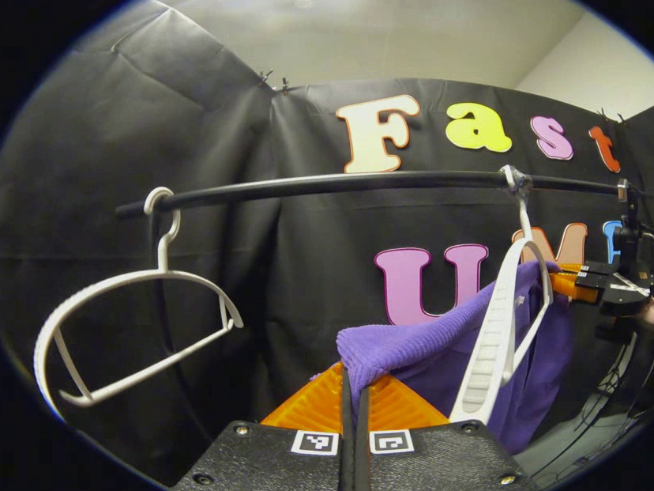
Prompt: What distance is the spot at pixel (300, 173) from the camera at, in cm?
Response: Around 72.6 centimeters

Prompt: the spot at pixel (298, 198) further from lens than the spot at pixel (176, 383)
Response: Yes

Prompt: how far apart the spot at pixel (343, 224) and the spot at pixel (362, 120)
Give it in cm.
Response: Around 38.0 centimeters

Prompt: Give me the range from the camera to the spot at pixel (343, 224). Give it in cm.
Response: Around 68.4 centimeters

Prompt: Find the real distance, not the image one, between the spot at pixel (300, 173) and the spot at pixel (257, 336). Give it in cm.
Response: Around 53.8 centimeters

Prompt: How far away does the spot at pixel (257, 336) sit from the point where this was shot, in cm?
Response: Around 62.0 centimeters

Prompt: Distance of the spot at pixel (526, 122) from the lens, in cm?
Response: Around 58.1 centimeters

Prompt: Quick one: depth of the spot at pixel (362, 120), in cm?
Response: Around 69.3 centimeters

